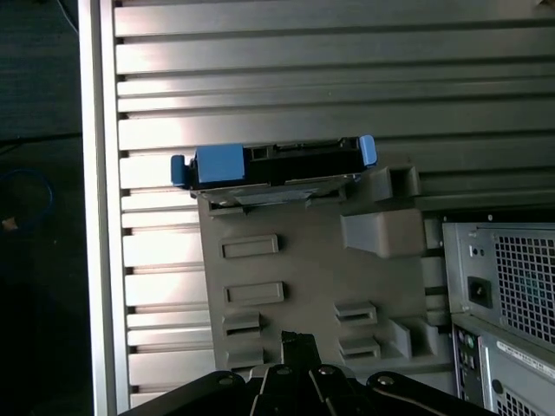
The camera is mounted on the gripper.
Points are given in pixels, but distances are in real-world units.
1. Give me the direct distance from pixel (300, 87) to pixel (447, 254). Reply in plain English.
The distance is about 227mm.
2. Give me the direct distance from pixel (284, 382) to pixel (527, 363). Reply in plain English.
The distance is about 232mm.
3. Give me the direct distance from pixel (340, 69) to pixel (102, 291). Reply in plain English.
The distance is about 334mm.
